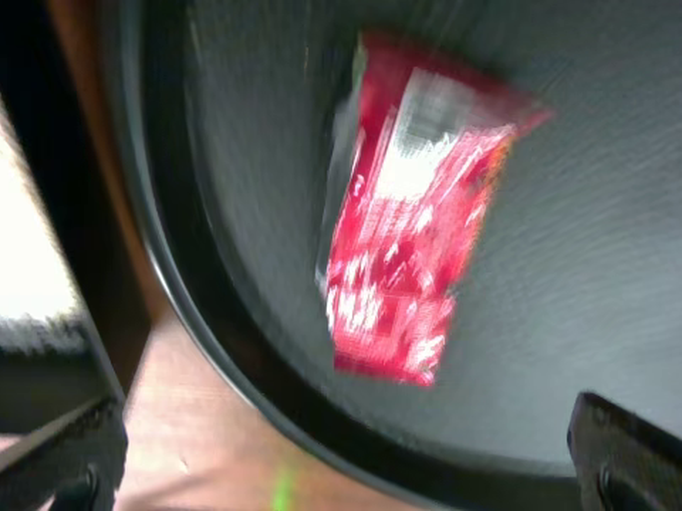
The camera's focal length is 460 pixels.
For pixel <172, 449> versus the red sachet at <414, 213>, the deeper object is pixel <172, 449>.
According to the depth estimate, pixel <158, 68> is 13 centimeters from the camera.
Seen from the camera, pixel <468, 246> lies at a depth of 16 centimeters.
